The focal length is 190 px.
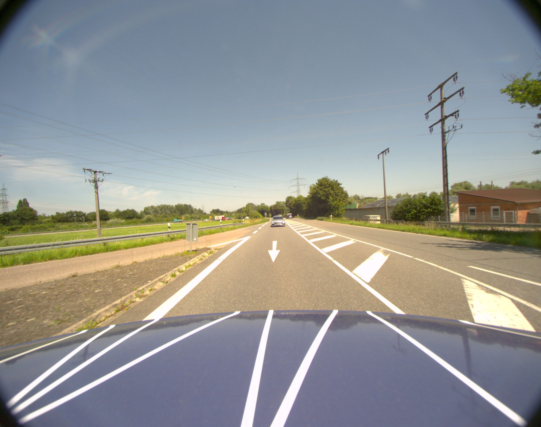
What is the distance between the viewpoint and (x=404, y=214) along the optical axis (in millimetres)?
26289

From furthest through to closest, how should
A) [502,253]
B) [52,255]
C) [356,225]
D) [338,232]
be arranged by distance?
[356,225], [338,232], [52,255], [502,253]

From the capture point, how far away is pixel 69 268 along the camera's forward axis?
7.33 m

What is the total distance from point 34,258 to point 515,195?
47.4m

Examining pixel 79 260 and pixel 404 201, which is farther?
pixel 404 201

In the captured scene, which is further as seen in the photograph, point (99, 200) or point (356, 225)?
point (99, 200)

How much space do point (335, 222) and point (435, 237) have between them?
680 inches

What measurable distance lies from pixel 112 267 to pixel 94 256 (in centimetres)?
427

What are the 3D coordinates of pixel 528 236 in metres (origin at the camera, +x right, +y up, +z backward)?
(11.57, -0.94, -8.54)

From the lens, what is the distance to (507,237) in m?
9.36

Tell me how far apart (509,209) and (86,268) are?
134 ft

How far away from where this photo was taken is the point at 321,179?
40.5 metres

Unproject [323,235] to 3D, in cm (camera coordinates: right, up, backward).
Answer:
(389, -148, -1428)

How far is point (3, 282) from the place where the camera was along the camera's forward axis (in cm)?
586

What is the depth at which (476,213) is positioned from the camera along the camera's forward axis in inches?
1095

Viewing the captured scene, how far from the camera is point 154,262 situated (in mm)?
6981

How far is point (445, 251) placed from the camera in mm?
7380

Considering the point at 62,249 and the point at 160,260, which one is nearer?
the point at 160,260

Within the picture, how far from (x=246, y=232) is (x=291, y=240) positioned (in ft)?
28.5

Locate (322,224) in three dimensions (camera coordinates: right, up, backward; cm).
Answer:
(707, -117, -2631)

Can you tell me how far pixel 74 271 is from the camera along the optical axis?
6.80 meters

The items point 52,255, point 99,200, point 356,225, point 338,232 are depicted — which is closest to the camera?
point 52,255

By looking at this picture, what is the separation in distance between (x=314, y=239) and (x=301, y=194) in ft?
185
